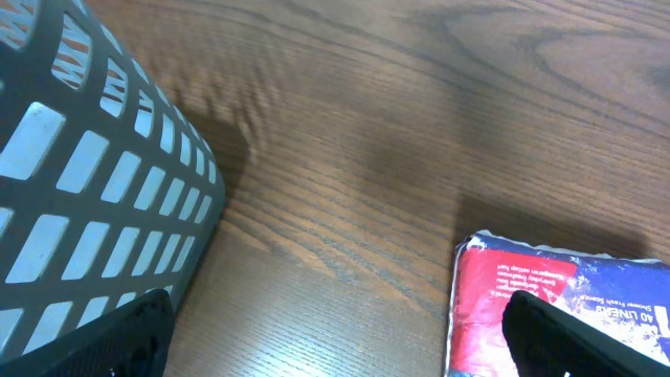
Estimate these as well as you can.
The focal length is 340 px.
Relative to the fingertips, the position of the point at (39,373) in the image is lower.
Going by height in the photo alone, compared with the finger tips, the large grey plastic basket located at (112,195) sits higher.
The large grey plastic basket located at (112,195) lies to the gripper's left.
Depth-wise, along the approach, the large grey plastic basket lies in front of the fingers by 0.065 m.
